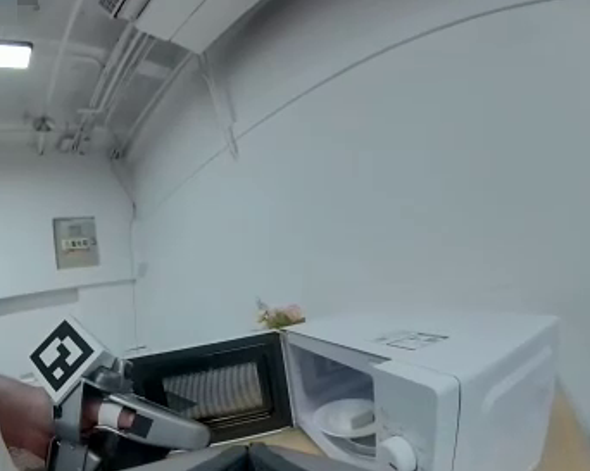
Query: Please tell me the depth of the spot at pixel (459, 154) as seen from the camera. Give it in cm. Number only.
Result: 102.0
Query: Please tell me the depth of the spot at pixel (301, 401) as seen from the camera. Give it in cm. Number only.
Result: 50.7
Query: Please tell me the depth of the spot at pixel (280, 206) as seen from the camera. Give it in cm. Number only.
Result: 149.5
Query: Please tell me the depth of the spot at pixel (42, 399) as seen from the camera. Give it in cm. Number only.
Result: 13.6
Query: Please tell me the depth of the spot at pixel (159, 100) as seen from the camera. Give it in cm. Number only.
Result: 229.3
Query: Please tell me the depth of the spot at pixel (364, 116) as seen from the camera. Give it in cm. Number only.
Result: 127.1
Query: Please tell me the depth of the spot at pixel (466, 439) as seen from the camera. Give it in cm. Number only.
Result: 16.7
